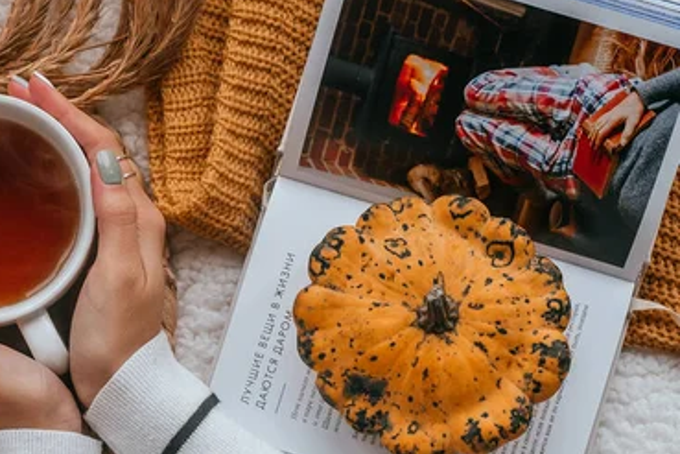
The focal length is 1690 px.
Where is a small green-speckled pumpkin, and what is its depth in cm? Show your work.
Location: (433, 325)
Endpoints: (308, 270), (559, 381)
Span in pixels = sqrt((559 - 308)^2 + (381 - 270)^2) = 274 px
Physical span: about 12.2 cm
Depth = focal length * physical span / span in pixels = 1690 * 12.2 / 274 = 75.2 cm
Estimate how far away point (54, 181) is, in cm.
77.2
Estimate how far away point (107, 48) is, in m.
0.820
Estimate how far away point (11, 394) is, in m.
0.744
